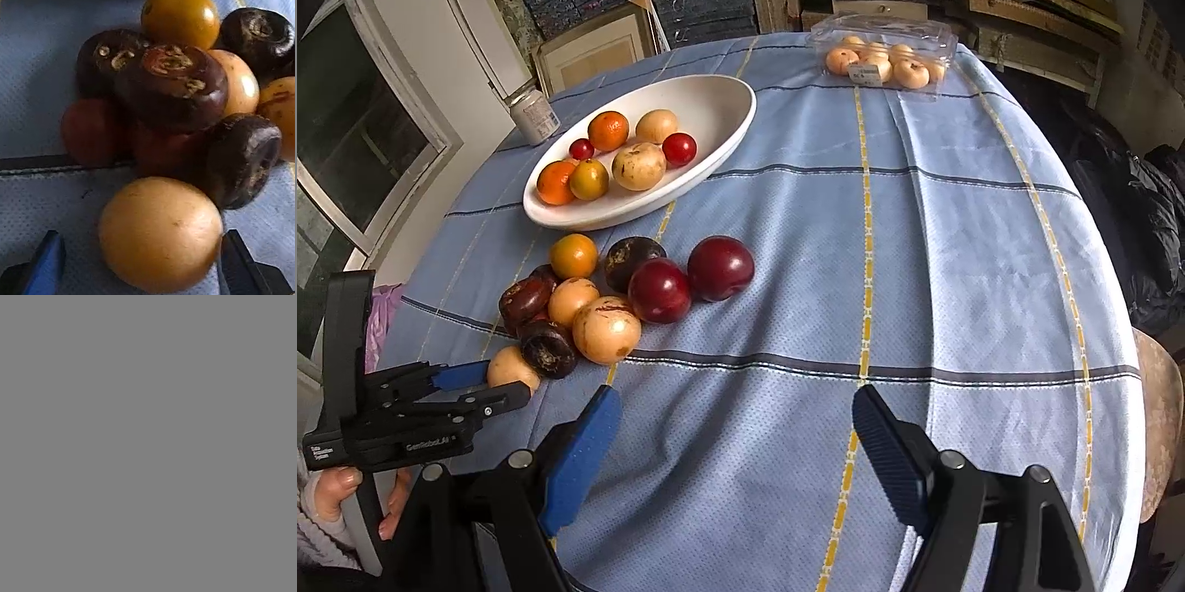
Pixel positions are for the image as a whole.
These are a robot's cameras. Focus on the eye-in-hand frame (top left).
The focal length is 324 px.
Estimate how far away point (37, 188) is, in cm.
13.1
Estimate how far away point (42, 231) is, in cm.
12.5
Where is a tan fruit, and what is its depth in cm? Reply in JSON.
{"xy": [160, 235], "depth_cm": 10.3}
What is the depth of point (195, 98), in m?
0.10
